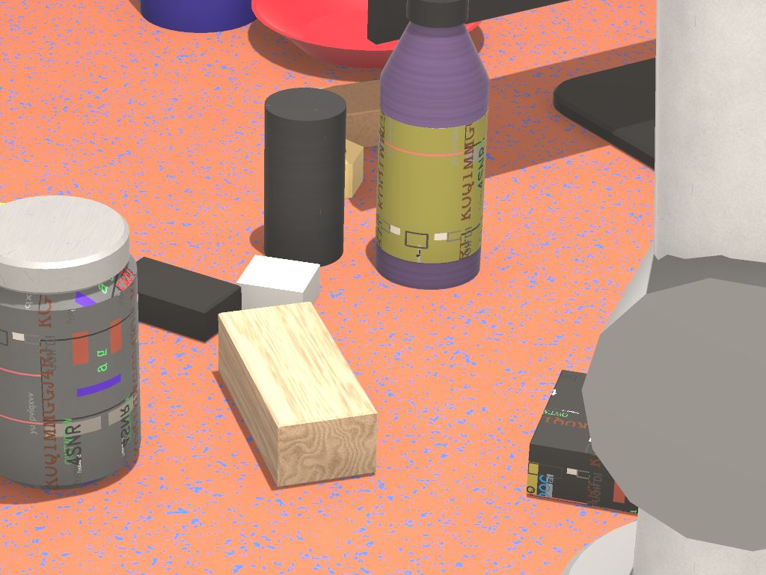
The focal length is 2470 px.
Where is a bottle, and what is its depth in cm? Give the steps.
Position in the image: (431, 151)
Opposite edges: (378, 142), (486, 146)
Size in pixels = √((486 - 378)² + (146 - 142)²) = 108 px
True size ≈ 5.3 cm
Depth = focal length × true size / size in pixels = 2470 × 5.3 / 108 = 121.2 cm
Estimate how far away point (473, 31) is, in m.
1.540
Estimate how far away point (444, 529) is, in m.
1.047
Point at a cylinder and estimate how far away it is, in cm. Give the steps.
Position in the image: (304, 175)
Opposite edges: (305, 87), (305, 261)
Size in pixels = 261 - 87 = 174 px
True size ≈ 8.8 cm
Depth = focal length × true size / size in pixels = 2470 × 8.8 / 174 = 124.9 cm
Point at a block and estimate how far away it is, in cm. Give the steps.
Position in the image: (297, 394)
Opposite edges: (244, 419), (349, 366)
Size in pixels = √((349 - 244)² + (419 - 366)²) = 118 px
True size ≈ 5.4 cm
Depth = focal length × true size / size in pixels = 2470 × 5.4 / 118 = 113.0 cm
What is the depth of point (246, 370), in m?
1.102
